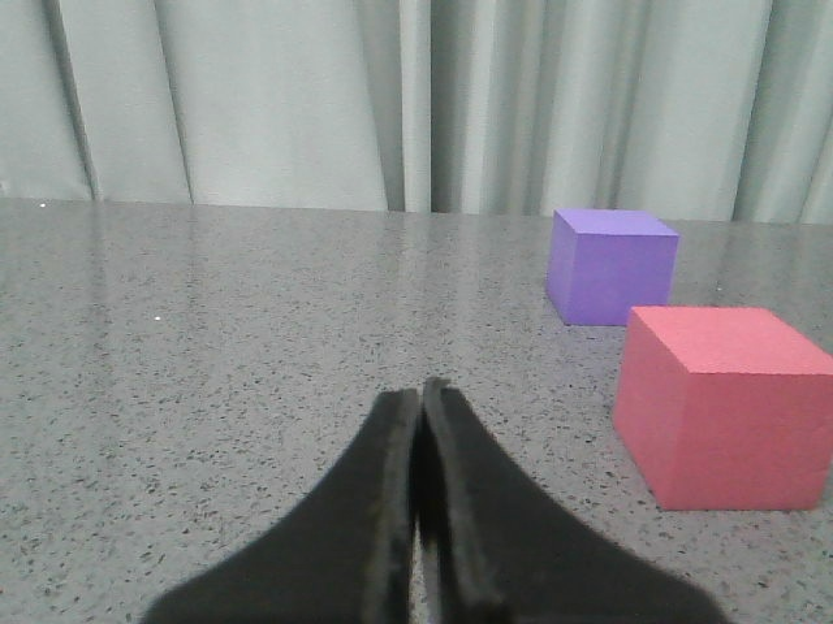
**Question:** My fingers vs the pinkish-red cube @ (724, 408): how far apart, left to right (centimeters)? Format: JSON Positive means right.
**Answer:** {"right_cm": 11.0}

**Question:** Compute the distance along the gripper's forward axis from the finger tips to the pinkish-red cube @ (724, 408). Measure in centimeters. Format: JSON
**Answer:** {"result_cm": 10.0}

